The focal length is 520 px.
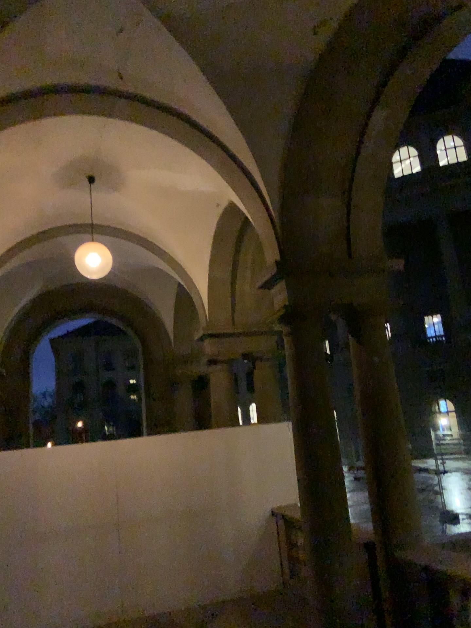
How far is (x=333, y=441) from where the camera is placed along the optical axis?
4.55 meters

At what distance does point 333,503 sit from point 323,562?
0.46 metres

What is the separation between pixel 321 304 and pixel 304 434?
1.16 m

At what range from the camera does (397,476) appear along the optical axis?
450cm

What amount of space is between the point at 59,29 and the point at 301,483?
398 cm

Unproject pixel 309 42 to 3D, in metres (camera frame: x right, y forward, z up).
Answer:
(0.55, 3.84, 1.95)

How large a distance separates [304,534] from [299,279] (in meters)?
2.16

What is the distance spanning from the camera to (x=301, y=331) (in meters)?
4.59

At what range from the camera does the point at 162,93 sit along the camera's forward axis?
4551 millimetres

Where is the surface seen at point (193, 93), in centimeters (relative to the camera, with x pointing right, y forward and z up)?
(-34, 438, 180)

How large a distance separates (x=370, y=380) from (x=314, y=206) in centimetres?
168

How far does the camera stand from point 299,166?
184 inches

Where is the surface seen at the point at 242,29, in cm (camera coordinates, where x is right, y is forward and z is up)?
(6, 382, 203)

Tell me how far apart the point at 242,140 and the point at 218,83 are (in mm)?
533

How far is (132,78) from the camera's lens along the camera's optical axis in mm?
4426

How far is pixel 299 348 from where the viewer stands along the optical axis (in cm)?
456

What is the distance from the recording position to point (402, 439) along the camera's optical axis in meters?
4.63

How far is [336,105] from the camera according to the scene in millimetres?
4363
